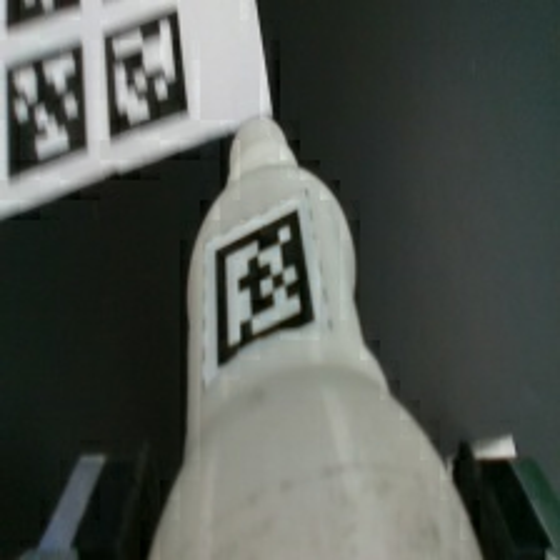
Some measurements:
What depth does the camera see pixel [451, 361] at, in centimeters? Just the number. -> 21.6
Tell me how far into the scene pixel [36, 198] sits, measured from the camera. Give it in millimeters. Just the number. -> 229
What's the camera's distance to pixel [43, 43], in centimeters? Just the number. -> 24.5
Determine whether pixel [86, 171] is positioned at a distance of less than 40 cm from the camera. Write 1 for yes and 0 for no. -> 1
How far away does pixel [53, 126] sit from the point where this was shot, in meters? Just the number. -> 0.236
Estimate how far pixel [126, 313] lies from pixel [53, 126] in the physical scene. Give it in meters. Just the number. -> 0.082
